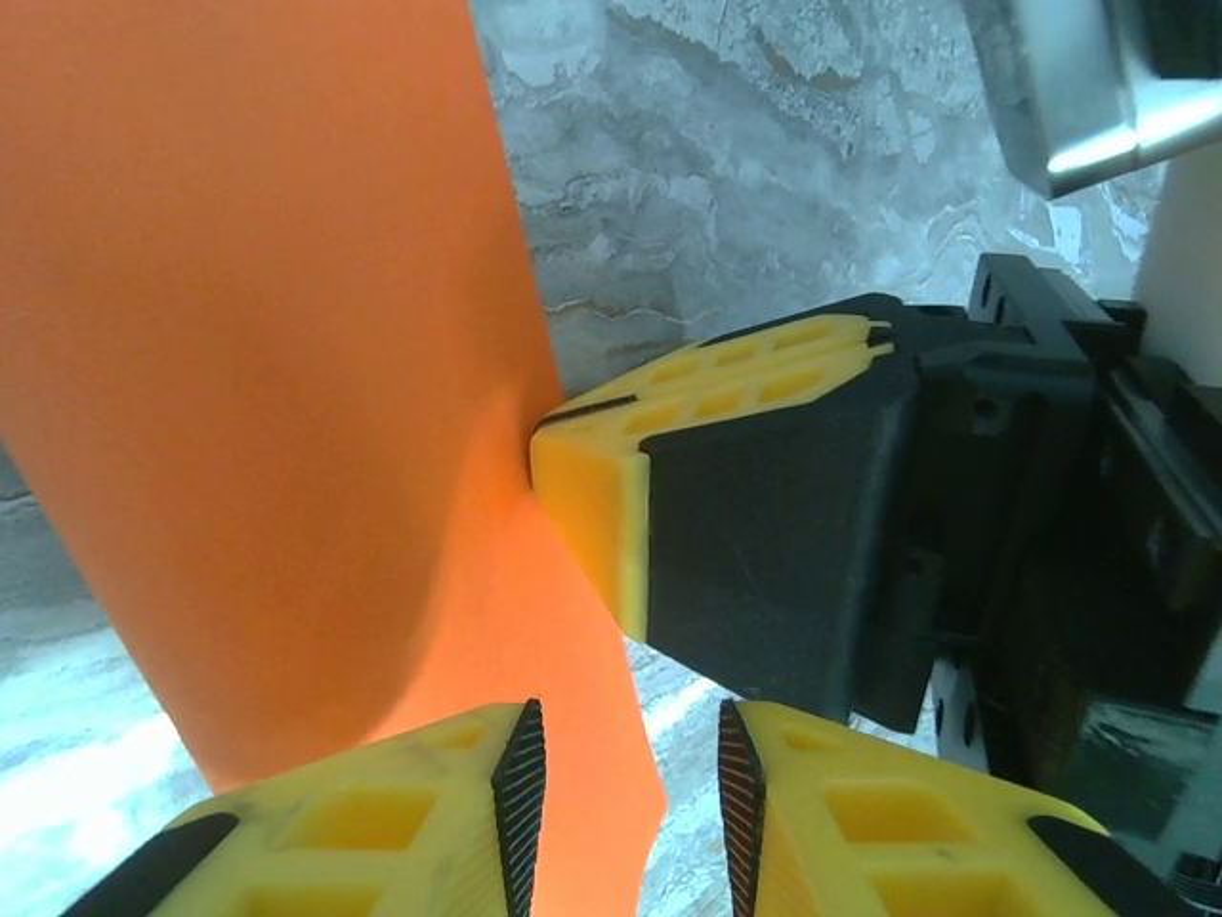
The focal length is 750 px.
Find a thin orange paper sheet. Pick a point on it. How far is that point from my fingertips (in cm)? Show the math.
Where the fingertips would meet: pixel (630, 741), depth ≈ 9.3 cm
Thin orange paper sheet: pixel (277, 377), depth ≈ 10.8 cm
Forward = object depth - fingertip depth = 10.8 - 9.3 = 1.5 cm
Right of the fingertips ≈ -5.1 cm
Down from the fingertips ≈ -4.7 cm
Distance = √(forward² + right² + down²) = √(1.5² + (-5.1)² + (-4.7)²) = 7.1 cm
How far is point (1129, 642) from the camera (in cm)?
8.2
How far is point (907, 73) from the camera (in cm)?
20.0
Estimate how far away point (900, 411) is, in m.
0.09
